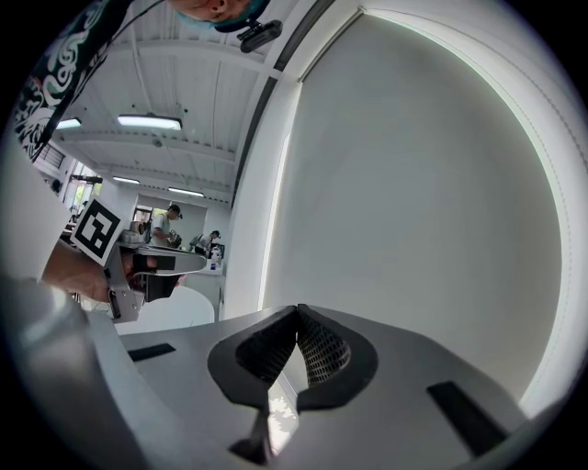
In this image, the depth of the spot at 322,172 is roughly 0.371m.
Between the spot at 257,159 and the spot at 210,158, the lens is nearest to the spot at 257,159.
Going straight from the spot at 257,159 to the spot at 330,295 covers 0.736m.
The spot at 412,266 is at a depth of 0.152m.
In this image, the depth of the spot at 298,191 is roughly 0.491m.
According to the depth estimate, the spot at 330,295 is 0.276m from the camera.
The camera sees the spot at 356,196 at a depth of 0.258m.
